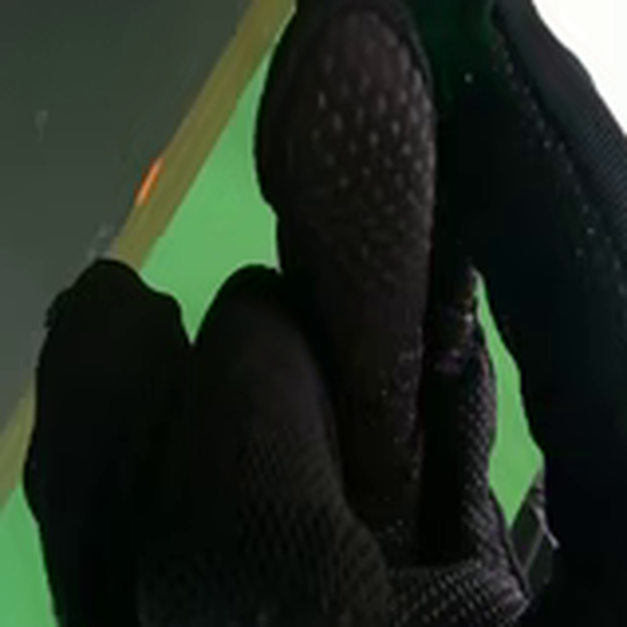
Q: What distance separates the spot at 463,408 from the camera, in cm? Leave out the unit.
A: 10.3
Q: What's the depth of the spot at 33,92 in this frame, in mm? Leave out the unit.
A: 175
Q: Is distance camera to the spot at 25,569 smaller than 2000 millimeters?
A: yes
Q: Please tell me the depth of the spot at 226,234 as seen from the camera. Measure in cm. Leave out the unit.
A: 120.0
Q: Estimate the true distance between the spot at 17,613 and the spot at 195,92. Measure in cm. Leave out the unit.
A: 119.0
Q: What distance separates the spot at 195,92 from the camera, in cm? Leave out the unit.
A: 29.5
